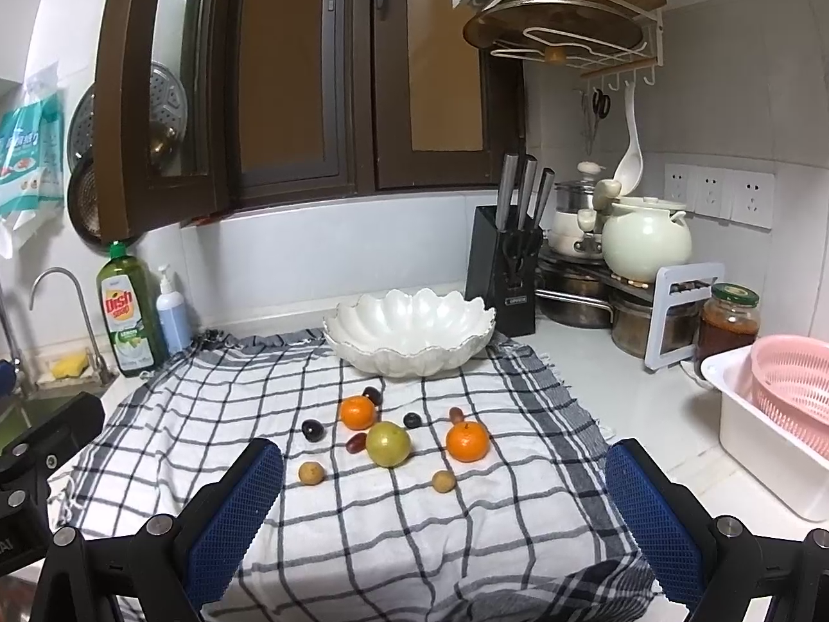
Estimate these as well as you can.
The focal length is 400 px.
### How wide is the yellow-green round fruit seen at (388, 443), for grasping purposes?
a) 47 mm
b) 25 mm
a)

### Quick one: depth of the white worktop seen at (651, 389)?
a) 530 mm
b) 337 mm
a)

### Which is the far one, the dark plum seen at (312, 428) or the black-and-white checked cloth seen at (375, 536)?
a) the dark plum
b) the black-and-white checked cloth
a)

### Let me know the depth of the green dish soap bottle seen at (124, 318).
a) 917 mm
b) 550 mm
b)

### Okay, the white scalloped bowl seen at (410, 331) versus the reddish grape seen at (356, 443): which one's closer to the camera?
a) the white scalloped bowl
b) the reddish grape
b)

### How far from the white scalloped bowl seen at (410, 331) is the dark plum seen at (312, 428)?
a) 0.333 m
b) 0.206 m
a)

